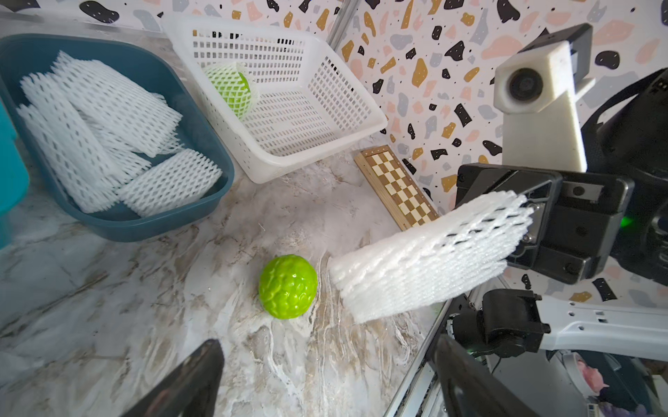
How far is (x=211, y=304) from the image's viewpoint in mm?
280

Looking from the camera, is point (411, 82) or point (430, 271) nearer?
point (430, 271)

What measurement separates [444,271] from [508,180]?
101mm

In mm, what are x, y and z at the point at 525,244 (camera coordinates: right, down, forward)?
(144, 19, 172)

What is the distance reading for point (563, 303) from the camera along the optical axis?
350 millimetres

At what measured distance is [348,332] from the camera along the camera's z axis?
353 mm

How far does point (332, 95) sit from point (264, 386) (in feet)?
1.76

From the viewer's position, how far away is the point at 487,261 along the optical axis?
0.410ft

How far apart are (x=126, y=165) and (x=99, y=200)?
0.05 metres

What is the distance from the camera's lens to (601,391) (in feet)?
1.95

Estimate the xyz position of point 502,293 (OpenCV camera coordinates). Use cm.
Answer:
(28.7, 11.9, 38.9)

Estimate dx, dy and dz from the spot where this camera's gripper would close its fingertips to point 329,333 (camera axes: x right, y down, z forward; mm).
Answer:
(-1, 107, 243)

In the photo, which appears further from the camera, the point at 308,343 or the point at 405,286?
the point at 308,343

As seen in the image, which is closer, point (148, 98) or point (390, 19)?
point (148, 98)

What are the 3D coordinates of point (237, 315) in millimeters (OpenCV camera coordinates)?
(-114, 114, 290)

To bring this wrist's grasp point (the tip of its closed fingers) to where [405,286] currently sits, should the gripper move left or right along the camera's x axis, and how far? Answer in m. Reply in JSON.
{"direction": "right", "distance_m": 0.039}

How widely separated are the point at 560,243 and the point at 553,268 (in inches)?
0.70

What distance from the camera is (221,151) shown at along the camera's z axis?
1.004ft

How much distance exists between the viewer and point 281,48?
18.89 inches

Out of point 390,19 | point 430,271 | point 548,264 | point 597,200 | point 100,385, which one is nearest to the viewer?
point 430,271

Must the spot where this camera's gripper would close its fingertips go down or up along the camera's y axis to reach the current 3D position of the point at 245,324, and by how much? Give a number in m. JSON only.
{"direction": "down", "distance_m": 0.074}

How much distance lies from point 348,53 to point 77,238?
30.37 inches

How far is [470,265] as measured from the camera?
121mm

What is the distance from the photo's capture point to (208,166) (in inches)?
12.18

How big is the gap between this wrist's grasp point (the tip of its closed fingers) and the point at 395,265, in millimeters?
46

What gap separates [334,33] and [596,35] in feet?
1.95

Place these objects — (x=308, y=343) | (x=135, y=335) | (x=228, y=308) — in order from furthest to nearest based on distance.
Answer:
1. (x=308, y=343)
2. (x=228, y=308)
3. (x=135, y=335)
